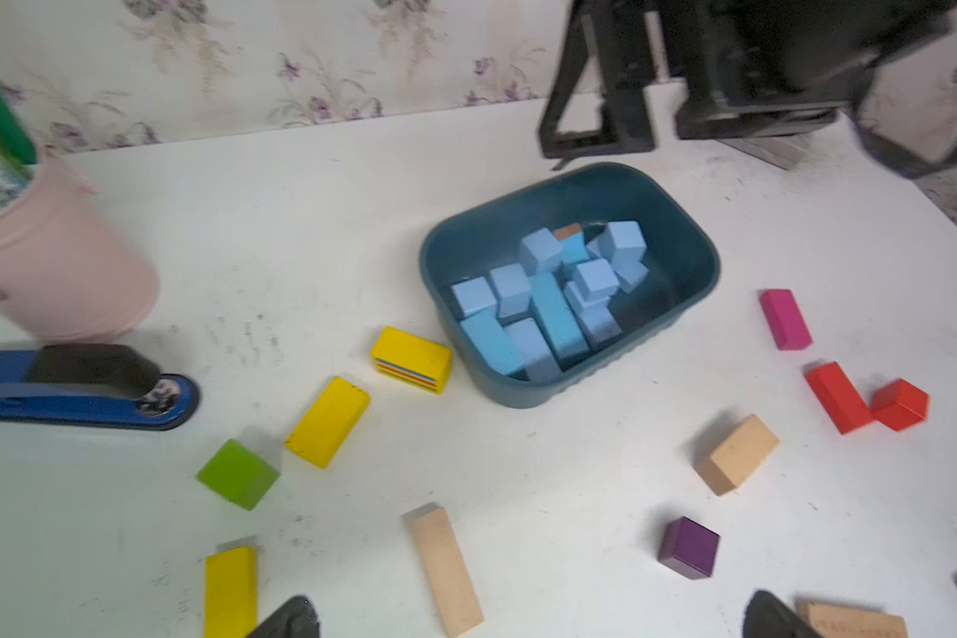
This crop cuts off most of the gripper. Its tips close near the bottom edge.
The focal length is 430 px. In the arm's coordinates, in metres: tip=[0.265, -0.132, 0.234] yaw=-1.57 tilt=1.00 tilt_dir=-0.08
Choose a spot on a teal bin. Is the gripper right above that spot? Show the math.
Teal bin: at (690, 234)
Going straight down, the gripper lands at: (493, 630)
Error right in the picture ≈ 0.167 m
Error up in the picture ≈ 0.300 m
Picture right, in the arm's axes = (cos(yaw), sin(yaw)) = (cos(-1.57), sin(-1.57)) = (0.001, -1.000)
Picture up, in the arm's axes = (-sin(yaw), cos(yaw)) = (1.000, 0.001)
Move = error right × picture right + error up × picture up = 0.167 × (0.001, -1.000) + 0.300 × (1.000, 0.001) = (0.300, -0.167) m
Goal = tip + move = (0.265, -0.132) + (0.300, -0.167) = (0.565, -0.299) m
Distance to move = √(0.300² + (-0.167)²) = 0.343 m
Lined up (within 0.02 m)? 0.343 ≥ 0.02, so no
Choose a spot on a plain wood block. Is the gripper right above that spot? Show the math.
Plain wood block: at (448, 571)
Going straight down, the gripper lands at: (493, 630)
Error right in the picture ≈ -0.032 m
Error up in the picture ≈ 0.032 m
Picture right, in the arm's axes = (cos(yaw), sin(yaw)) = (cos(-1.57), sin(-1.57)) = (0.001, -1.000)
Picture up, in the arm's axes = (-sin(yaw), cos(yaw)) = (1.000, 0.001)
Move = error right × picture right + error up × picture up = -0.032 × (0.001, -1.000) + 0.032 × (1.000, 0.001) = (0.032, 0.032) m
Goal = tip + move = (0.265, -0.132) + (0.032, 0.032) = (0.297, -0.100) m
Distance to move = √(0.032² + 0.032²) = 0.045 m
Lined up (within 0.02 m)? 0.045 ≥ 0.02, so no
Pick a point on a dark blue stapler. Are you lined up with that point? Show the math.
Dark blue stapler: at (57, 390)
Going straight down, the gripper lands at: (493, 630)
Error right in the picture ≈ -0.287 m
Error up in the picture ≈ 0.126 m
Picture right, in the arm's axes = (cos(yaw), sin(yaw)) = (cos(-1.57), sin(-1.57)) = (0.001, -1.000)
Picture up, in the arm's axes = (-sin(yaw), cos(yaw)) = (1.000, 0.001)
Move = error right × picture right + error up × picture up = -0.287 × (0.001, -1.000) + 0.126 × (1.000, 0.001) = (0.126, 0.287) m
Goal = tip + move = (0.265, -0.132) + (0.126, 0.287) = (0.391, 0.155) m
Distance to move = √(0.126² + 0.287²) = 0.313 m
Lined up (within 0.02 m)? 0.313 ≥ 0.02, so no
